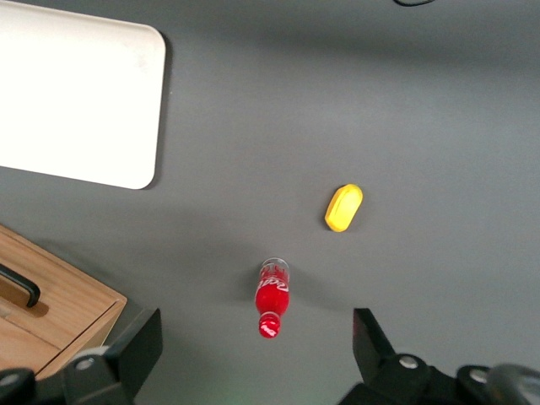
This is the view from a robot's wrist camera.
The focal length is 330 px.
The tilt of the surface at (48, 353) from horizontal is 89°.
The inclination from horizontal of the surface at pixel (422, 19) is 0°.
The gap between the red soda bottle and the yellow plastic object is 10.3 centimeters.
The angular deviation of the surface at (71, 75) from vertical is 90°.
